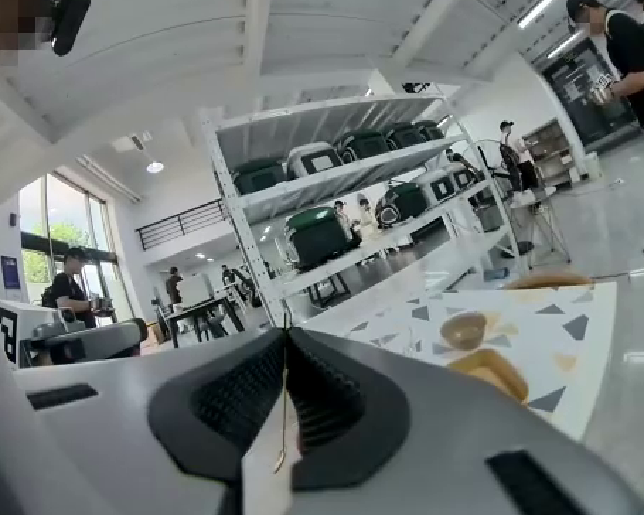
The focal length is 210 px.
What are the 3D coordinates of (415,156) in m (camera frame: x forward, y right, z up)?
(1.412, 0.703, 0.715)

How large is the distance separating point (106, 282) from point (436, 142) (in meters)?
7.306

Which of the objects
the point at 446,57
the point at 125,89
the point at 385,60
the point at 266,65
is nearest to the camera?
the point at 125,89

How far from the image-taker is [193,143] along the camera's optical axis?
485.8 cm

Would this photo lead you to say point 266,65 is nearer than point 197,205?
Yes

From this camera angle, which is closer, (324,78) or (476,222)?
(476,222)

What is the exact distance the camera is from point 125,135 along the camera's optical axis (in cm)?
115.7

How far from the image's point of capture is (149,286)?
5.477 m

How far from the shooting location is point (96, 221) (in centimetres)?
418.7

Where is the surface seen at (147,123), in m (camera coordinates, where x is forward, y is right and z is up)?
(1.222, -1.461, 1.101)

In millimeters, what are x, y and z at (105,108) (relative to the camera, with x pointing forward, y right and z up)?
(974, -1819, 1213)

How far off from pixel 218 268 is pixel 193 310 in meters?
4.720

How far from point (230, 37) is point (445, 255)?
254.0 cm

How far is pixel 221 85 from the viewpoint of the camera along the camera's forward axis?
137.8 centimetres

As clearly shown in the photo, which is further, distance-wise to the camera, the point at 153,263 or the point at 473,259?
the point at 153,263

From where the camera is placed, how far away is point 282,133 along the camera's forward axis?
1187 mm

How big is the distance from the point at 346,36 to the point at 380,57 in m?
0.705

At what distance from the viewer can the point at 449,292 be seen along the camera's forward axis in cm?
78.1

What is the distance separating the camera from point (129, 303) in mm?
4779

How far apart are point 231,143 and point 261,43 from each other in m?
1.010

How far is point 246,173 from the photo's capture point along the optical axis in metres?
0.996

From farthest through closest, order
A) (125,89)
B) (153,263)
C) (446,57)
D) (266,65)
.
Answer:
1. (153,263)
2. (446,57)
3. (266,65)
4. (125,89)

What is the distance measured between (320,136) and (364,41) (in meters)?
1.523
